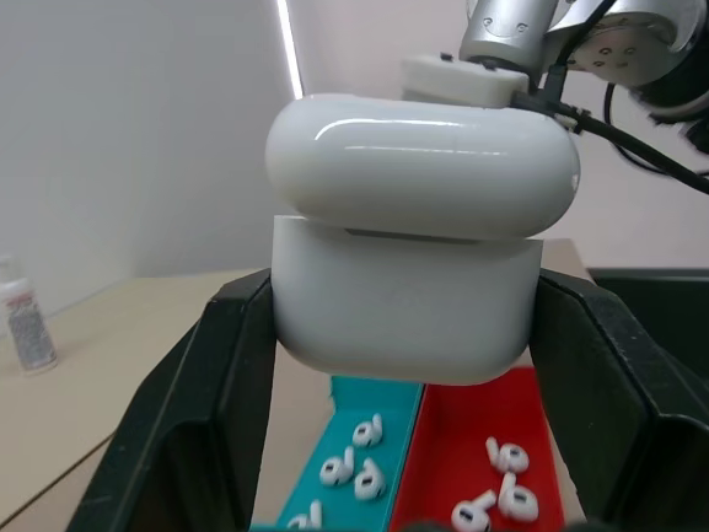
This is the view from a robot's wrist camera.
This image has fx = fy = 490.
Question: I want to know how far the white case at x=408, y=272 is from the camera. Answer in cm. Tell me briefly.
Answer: Depth: 8.7 centimetres.

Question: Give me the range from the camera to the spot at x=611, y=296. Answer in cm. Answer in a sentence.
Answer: That's 7.9 centimetres.

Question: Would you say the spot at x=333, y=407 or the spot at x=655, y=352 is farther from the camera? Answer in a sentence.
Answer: It's the spot at x=333, y=407.

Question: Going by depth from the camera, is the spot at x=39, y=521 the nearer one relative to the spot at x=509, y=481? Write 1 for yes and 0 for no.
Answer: 0

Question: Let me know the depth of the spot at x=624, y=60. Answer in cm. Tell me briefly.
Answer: About 27.1 centimetres.

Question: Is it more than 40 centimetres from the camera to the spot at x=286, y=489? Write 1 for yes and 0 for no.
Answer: 0

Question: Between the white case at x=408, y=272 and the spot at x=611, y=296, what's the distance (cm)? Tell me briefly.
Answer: Best guess: 3.3 centimetres.

